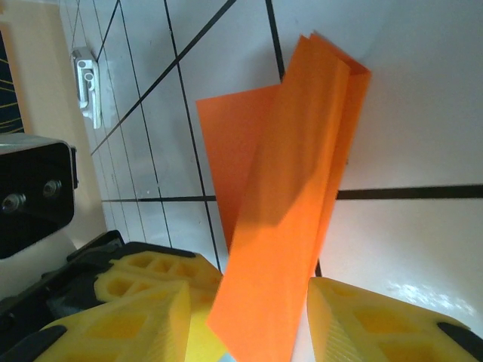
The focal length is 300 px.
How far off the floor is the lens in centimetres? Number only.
9.4

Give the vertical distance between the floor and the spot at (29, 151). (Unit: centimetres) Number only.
9.7

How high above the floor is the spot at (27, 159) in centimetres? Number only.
9.8

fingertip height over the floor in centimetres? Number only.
4.9

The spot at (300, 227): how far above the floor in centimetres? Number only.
1.7

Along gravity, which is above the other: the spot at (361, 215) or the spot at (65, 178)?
spot at (65, 178)

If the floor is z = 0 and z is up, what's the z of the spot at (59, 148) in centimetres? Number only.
8.5

